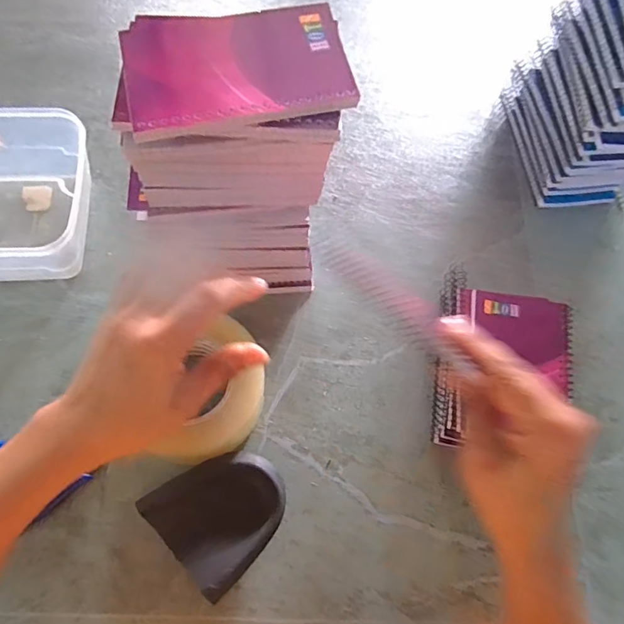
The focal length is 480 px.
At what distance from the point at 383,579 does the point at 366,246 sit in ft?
1.056

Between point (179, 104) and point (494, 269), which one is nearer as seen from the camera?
point (179, 104)

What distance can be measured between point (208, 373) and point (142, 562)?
225mm

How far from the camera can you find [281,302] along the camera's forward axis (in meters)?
0.476

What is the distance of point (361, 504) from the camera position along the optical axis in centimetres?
40.3

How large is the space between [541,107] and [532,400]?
0.435 metres

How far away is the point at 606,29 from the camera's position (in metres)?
0.486

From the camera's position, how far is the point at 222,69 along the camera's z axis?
298 millimetres

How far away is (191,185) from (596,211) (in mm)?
444

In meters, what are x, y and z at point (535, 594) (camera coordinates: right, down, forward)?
(0.126, 0.160, 0.262)

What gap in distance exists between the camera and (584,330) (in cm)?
50.4

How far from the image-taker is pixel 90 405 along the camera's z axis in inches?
9.34

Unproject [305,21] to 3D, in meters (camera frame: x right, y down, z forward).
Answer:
(-0.006, -0.175, 0.322)

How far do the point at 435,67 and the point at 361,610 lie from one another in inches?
35.84

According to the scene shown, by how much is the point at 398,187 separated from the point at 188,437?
35.9 centimetres

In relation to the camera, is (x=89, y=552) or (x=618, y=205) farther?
(x=618, y=205)

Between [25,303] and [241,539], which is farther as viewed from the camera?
[25,303]

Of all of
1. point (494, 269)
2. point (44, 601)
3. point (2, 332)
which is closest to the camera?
point (44, 601)

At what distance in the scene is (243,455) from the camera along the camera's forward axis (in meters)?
0.389

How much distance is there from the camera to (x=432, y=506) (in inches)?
15.97

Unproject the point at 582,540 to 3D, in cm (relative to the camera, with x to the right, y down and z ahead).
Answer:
(22.8, 19.6, 40.5)

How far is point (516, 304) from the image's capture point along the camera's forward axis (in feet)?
1.433

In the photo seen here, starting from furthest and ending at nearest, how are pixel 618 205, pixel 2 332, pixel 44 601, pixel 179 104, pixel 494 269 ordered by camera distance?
pixel 618 205, pixel 494 269, pixel 2 332, pixel 44 601, pixel 179 104
